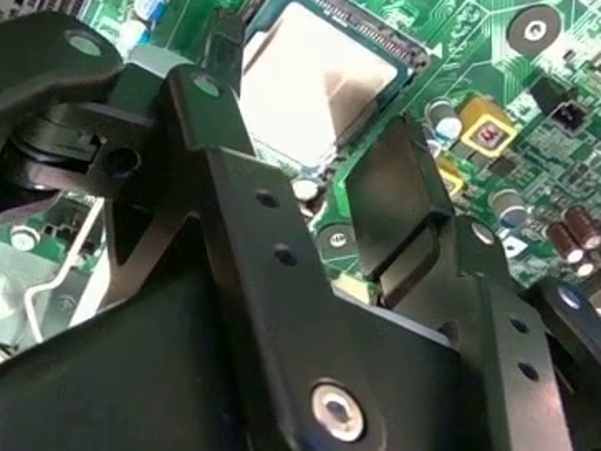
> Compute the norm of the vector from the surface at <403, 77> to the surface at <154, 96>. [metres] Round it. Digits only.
0.06
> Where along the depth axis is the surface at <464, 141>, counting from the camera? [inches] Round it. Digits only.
6
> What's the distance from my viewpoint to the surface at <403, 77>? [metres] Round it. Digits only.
0.15
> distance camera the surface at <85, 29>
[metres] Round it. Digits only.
0.11
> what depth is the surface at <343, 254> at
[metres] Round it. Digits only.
0.19
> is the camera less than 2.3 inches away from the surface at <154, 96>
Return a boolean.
false
